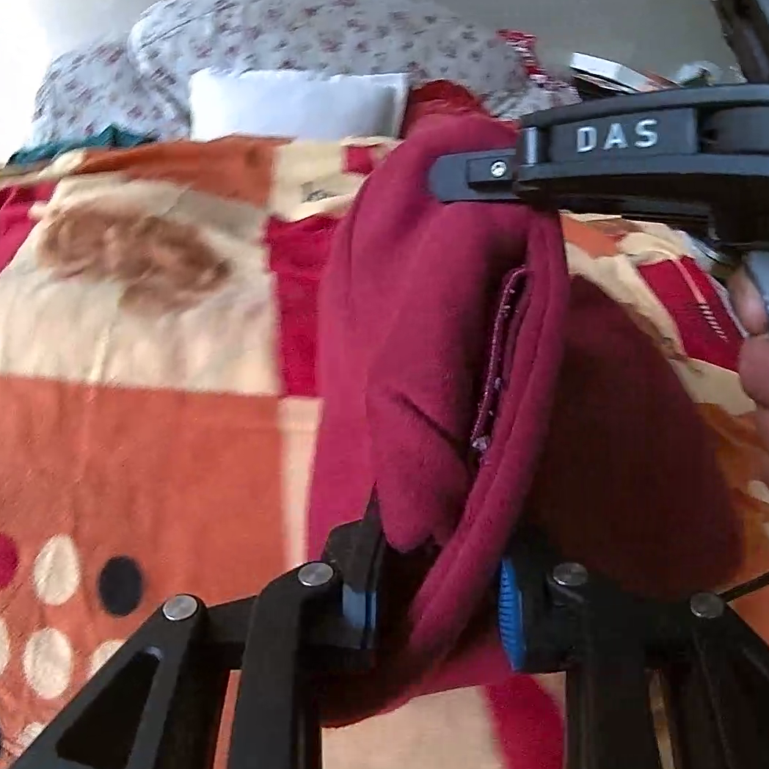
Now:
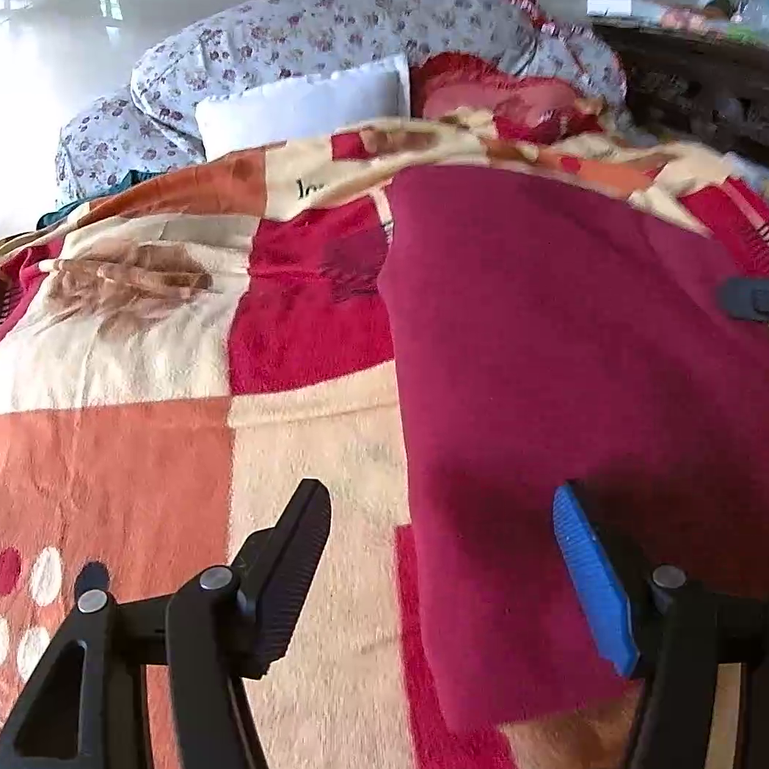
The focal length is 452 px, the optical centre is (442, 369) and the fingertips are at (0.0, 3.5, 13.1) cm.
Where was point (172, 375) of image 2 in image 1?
[214, 365]
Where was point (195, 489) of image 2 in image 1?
[242, 491]
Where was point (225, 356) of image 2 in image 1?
[276, 355]
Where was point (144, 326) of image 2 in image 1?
[176, 306]
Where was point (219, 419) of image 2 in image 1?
[267, 419]
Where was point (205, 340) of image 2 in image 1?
[250, 334]
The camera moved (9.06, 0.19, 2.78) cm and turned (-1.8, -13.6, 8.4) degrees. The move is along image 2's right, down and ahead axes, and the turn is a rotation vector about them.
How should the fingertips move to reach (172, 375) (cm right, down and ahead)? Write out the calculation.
Match in image 1: (214, 365)
Lens distortion: too large to triangulate
Depth ≈ 24.1 cm
Right of the camera ≈ -16.6 cm
Down from the camera ≈ 0.4 cm
From the fingertips = (right, down, depth) - fingertips = (-16.6, 0.4, 24.1) - (0.0, 3.5, 13.1) = (-16.6, -3.1, 11.0) cm
Would closing now pinch that exact spot? no
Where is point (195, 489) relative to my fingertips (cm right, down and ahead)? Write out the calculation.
Match in image 1: (242, 491)
Lens distortion: too large to triangulate
Depth ≈ 20.8 cm
Right of the camera ≈ -13.1 cm
Down from the camera ≈ 6.4 cm
From the fingertips = (right, down, depth) - fingertips = (-13.1, 6.4, 20.8) - (0.0, 3.5, 13.1) = (-13.1, 2.9, 7.7) cm
Would closing now pinch that exact spot? no
